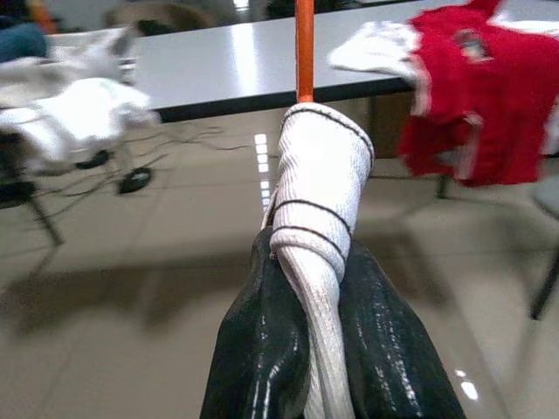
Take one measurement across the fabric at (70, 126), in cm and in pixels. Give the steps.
Real size ≈ 16.5 cm
Edges: (23, 146), (145, 96)
Size in pixels = √((145 - 23)² + (146 - 96)²) = 132 px
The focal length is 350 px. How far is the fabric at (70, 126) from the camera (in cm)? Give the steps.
Distance from the camera = focal length · real size / size in pixels = 350 · 16.5 / 132 = 43.8 cm
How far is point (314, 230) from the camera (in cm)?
6.6
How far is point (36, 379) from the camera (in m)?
0.873
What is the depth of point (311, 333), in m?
0.061
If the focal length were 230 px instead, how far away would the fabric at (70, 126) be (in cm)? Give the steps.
Distance from the camera = focal length · real size / size in pixels = 230 · 16.5 / 132 = 28.8 cm
